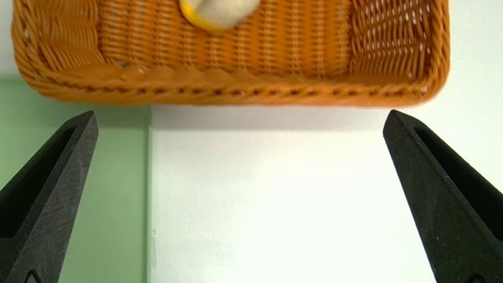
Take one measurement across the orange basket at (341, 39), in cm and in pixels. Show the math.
Physical span ≈ 29.2 cm
Edges: (13, 16), (448, 16)
Span in pixels = 448 - 13 = 435 px
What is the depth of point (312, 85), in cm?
24.9
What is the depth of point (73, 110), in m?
0.322
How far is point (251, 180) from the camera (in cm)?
33.2
